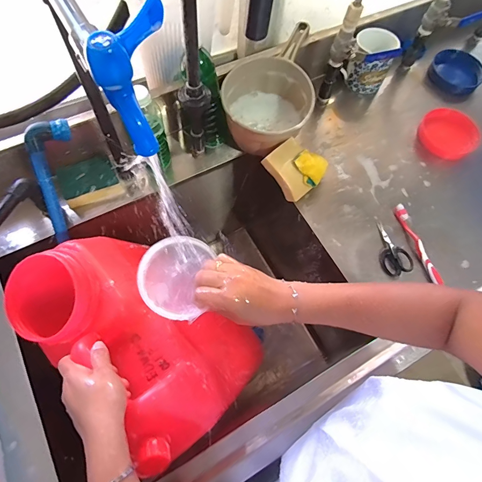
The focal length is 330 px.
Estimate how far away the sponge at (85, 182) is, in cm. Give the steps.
Opposite edges: (59, 192), (116, 173)
True span ~ 11.5 cm
Apparent span = sqrt((116 - 59)**2 + (192 - 173)**2) = 60 px
Depth = focal length * true span / apparent span = 330 * 11.5 / 60 = 63.2 cm
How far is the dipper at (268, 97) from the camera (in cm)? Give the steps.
Opposite edges: (307, 22), (244, 151)
True span ~ 29.0 cm
Apparent span = sqrt((307 - 244)**2 + (151 - 22)**2) = 144 px
Depth = focal length * true span / apparent span = 330 * 29.0 / 144 = 66.5 cm
